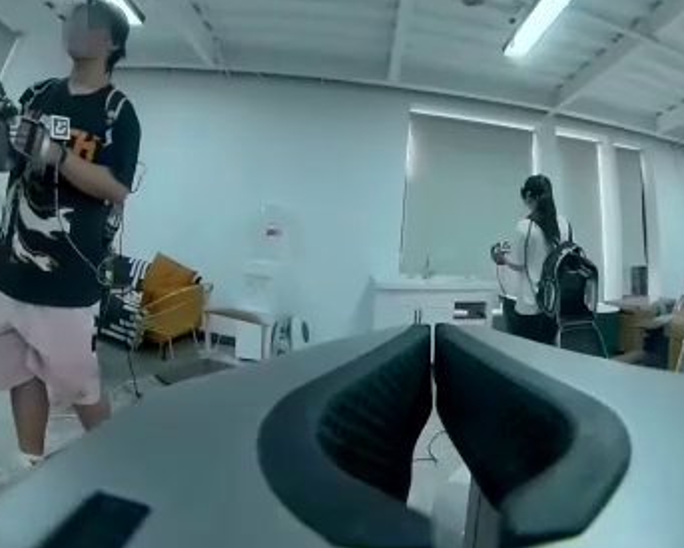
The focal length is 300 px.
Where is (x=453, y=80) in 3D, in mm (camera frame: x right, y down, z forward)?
(1196, -2190, 2774)

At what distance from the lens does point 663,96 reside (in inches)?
75.52

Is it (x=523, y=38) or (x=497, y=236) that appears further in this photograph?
(x=497, y=236)

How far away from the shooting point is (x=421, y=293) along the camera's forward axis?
274.7 centimetres

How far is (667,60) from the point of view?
1.34 metres

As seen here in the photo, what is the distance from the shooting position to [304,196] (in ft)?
11.04

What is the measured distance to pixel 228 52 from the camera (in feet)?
9.74

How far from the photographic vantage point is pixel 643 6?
3.099 ft

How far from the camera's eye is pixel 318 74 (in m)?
2.92

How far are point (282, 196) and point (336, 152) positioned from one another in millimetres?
780

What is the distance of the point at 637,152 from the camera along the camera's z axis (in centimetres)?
285.7

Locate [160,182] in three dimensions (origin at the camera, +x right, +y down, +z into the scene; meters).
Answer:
(-2.245, -0.961, 3.508)

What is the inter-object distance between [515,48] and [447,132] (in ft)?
5.04

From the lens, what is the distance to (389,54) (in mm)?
2604

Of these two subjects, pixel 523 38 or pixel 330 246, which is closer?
pixel 523 38

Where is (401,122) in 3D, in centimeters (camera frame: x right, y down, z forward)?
(64.0, -175.7, 316.9)

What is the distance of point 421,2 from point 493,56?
1.06m

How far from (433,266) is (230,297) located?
2314 mm

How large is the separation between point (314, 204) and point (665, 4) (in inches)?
156.11

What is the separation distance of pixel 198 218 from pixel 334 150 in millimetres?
1755

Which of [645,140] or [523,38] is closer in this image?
[523,38]
